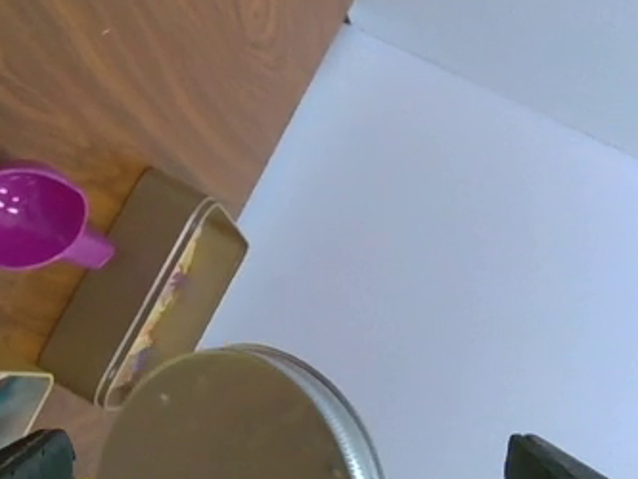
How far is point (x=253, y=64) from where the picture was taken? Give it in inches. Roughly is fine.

Approx. 27 inches

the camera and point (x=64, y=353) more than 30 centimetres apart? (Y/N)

Y

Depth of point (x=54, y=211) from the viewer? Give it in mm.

Approx. 418 millimetres

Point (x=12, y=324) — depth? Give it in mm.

Approx. 498 millimetres

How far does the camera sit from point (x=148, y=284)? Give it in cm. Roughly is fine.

Approx. 56 centimetres

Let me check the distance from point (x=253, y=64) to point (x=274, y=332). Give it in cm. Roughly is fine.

Approx. 35 centimetres

